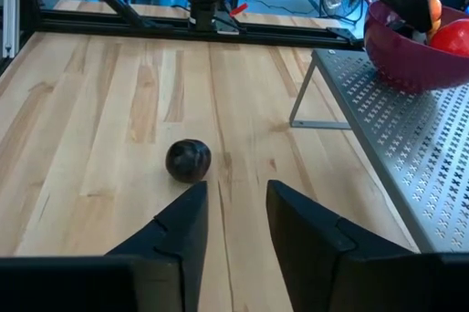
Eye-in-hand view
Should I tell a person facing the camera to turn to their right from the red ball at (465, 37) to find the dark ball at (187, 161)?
yes
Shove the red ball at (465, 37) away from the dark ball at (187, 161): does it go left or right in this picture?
right
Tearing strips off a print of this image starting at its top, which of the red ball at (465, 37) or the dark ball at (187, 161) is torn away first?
the red ball
